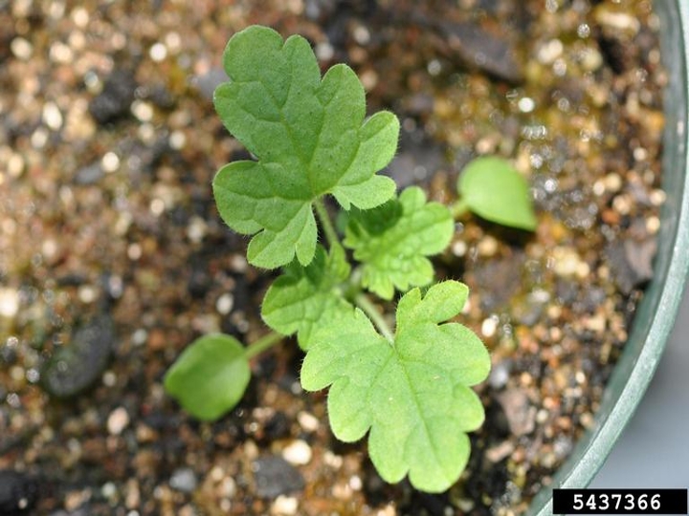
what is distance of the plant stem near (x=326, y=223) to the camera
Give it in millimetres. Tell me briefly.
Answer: About 154 millimetres from the camera.
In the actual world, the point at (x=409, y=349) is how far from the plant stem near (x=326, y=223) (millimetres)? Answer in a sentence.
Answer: That's roughly 23 millimetres.
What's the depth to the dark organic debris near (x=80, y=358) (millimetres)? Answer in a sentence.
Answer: That's 169 millimetres.
